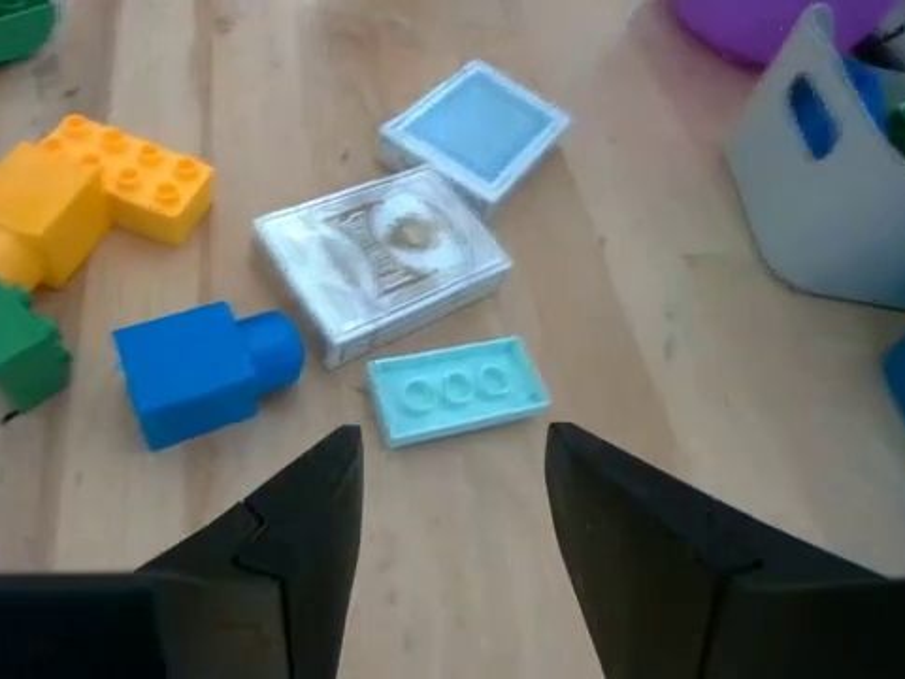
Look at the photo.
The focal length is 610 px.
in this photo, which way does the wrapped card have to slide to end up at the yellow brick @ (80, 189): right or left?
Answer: left
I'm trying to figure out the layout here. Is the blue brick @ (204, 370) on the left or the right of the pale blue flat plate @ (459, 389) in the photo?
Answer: left
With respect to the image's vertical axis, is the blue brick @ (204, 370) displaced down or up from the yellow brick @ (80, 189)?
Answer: down
